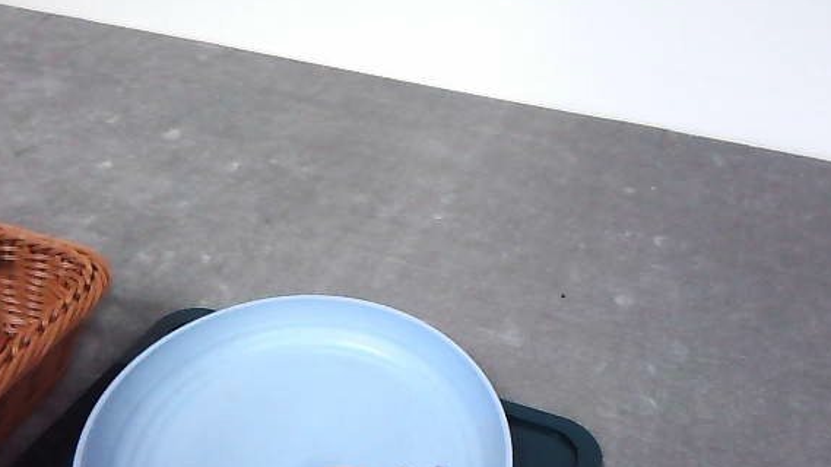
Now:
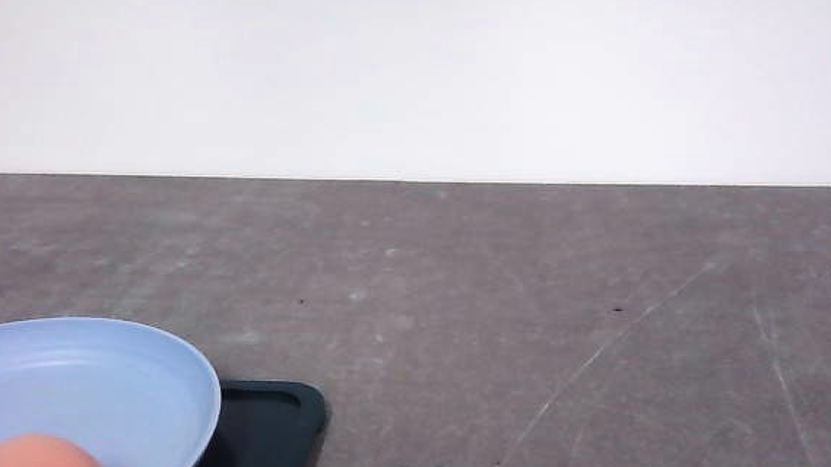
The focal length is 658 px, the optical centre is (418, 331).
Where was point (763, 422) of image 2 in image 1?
out of view
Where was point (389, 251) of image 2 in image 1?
[657, 239]
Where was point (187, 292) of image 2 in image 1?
[446, 259]
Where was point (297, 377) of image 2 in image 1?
[566, 407]
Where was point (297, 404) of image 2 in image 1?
[574, 453]
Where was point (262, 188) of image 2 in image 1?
[512, 117]
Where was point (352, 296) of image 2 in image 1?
[619, 301]
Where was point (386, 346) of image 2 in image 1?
[660, 383]
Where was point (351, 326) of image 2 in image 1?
[619, 344]
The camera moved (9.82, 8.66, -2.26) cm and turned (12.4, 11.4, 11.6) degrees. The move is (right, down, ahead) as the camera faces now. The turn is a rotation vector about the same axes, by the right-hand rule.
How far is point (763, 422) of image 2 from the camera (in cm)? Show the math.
Match in image 1: out of view, so can't triangulate
Depth by eye ~ 36.0 cm
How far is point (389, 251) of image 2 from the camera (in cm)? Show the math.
Match in image 1: (657, 239)
Lens distortion: small
Without the rotation = (657, 239) rotated by (-12.4, -11.4, -11.6) degrees = (508, 352)
Shift in x = 508 - 389 = 119 px
Pixels from centre = 508 - 418 = 90 px
Depth = (focal length * move right - pixels from centre * move ahead) / shift = (658 * 9.82 - 90 * (-2.26)) / 119 = (6461.56 - (-203.4)) / 119 = 6664.96 / 119 = 56.0 cm
